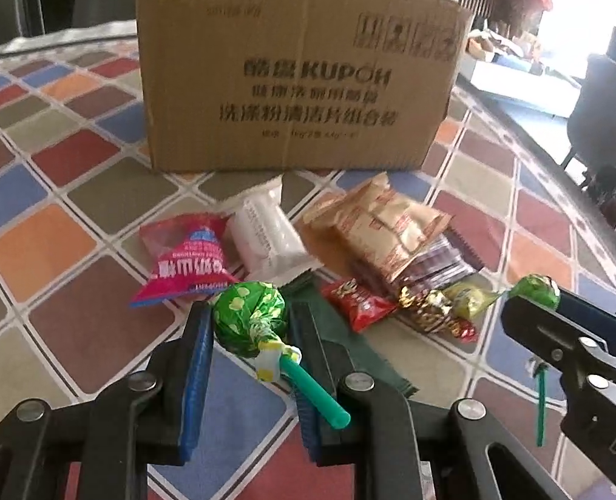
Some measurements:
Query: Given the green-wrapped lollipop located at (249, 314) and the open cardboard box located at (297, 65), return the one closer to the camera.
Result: the green-wrapped lollipop
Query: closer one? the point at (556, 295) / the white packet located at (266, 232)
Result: the point at (556, 295)
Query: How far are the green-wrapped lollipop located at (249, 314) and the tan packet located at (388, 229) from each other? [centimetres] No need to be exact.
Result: 11 cm
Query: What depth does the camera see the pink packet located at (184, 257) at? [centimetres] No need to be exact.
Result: 18 cm
